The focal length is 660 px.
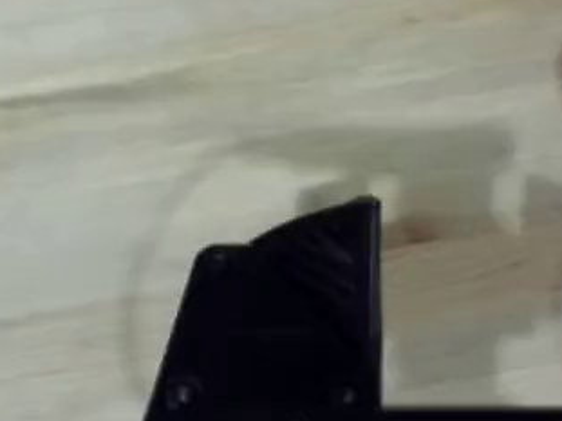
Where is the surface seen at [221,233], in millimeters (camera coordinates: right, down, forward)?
(-37, 15, 432)

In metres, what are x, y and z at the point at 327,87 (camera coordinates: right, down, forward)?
(0.031, -0.080, 0.426)

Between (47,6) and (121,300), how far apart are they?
0.20 meters

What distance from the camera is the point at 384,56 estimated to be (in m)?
0.42

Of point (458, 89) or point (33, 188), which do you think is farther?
point (33, 188)

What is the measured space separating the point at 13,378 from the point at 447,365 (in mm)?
271

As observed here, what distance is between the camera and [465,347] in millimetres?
415

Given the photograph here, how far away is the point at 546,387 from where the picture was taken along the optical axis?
410mm

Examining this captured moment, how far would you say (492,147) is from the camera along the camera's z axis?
0.41 m

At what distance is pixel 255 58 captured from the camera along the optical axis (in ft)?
1.42

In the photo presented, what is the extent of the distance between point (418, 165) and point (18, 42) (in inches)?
10.60

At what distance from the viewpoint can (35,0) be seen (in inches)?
17.69

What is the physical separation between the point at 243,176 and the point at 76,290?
0.12 metres

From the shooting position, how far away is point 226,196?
43.2 centimetres

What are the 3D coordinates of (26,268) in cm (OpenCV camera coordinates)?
(-15.7, 3.5, 44.4)

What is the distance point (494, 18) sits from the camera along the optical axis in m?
0.41

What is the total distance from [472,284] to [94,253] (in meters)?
0.24

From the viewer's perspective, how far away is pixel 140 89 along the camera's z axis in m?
0.44

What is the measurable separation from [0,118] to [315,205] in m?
0.21

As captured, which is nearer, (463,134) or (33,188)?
(463,134)
